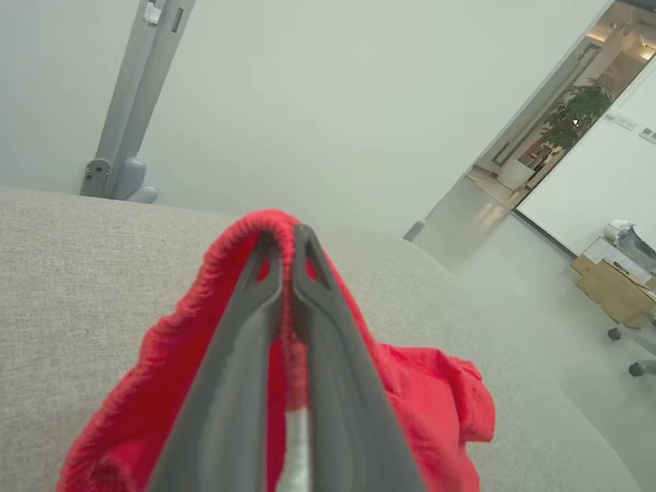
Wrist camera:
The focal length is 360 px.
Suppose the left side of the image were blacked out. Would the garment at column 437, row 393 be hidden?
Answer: no
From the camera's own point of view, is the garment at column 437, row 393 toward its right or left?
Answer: right
